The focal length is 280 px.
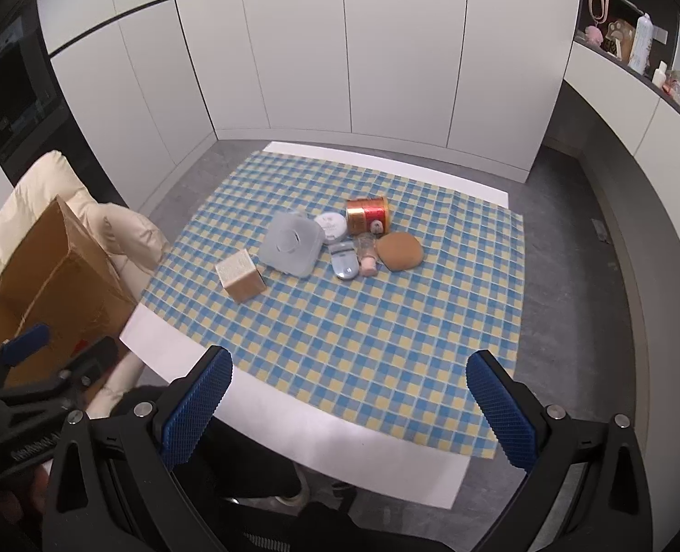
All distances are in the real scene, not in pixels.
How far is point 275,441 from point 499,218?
18.87 inches

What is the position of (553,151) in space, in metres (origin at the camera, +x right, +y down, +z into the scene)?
(1.372, -0.795, 1.284)

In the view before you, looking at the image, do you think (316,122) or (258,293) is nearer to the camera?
(258,293)

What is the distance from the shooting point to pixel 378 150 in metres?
1.277

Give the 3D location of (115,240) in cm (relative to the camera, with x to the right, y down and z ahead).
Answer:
(-48.5, -7.2, 45.9)

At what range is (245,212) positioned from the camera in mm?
473

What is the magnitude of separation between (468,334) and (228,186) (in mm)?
505

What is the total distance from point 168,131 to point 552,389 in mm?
1977

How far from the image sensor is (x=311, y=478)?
1.965ft

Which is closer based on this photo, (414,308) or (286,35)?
(414,308)

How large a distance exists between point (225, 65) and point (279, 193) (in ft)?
3.811

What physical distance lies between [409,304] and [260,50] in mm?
1309

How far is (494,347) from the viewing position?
1.035ft

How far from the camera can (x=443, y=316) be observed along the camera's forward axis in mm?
346

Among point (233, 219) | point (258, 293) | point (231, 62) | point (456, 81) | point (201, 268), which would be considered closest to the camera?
point (258, 293)

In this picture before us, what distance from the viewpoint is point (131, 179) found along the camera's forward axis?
1.009 m

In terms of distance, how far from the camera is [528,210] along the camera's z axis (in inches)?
40.46

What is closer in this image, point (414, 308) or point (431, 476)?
point (431, 476)

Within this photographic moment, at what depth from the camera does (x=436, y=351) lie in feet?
1.054

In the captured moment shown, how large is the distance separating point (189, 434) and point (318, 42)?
1.302m

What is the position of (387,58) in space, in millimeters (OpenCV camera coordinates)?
(185, -868, 865)

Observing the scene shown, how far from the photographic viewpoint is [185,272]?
413 millimetres

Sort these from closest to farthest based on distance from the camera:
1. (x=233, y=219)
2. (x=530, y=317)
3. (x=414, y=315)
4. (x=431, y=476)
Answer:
(x=431, y=476) → (x=414, y=315) → (x=233, y=219) → (x=530, y=317)
